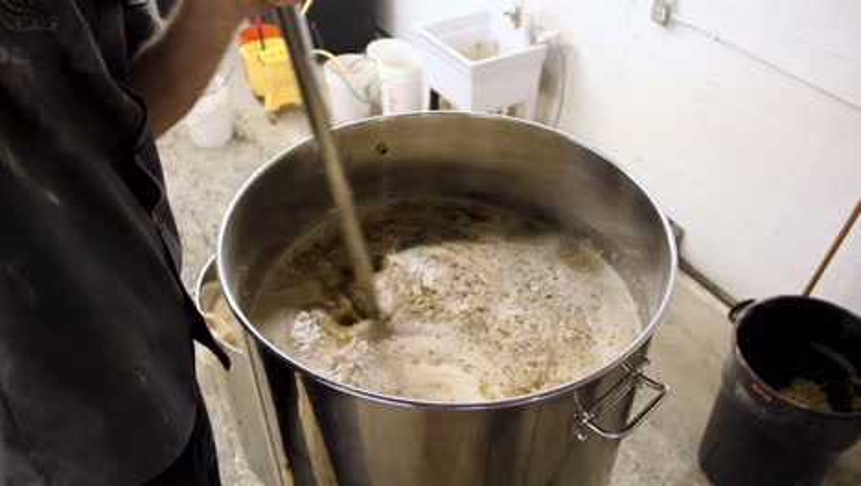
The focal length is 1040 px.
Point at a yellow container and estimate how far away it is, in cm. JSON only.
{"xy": [269, 67], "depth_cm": 410.0}
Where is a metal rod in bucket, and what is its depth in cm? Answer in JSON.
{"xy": [328, 157], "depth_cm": 233.0}
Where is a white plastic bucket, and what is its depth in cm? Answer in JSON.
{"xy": [212, 113], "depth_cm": 391.2}
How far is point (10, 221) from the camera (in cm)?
191.3
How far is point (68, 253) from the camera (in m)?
1.957
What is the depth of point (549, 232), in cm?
269.2
